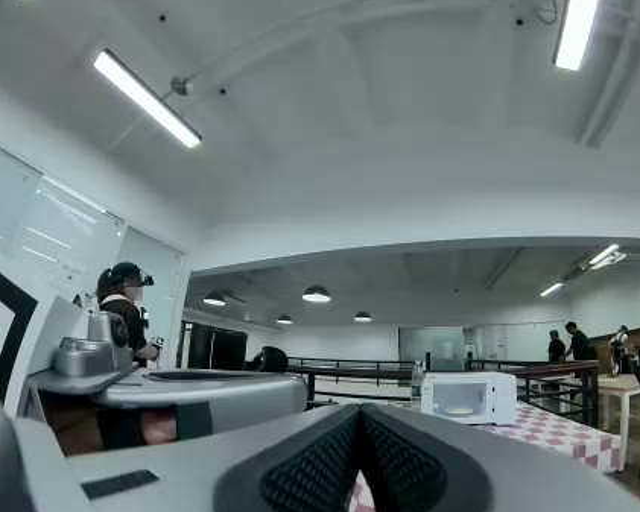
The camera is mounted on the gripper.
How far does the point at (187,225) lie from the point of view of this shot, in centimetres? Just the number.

326.4

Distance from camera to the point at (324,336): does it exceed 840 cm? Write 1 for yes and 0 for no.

0

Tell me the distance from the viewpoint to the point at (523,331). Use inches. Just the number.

164.0

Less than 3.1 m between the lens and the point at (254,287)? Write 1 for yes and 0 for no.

0

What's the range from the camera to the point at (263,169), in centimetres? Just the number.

344.5

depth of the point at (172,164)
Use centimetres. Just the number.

304.9

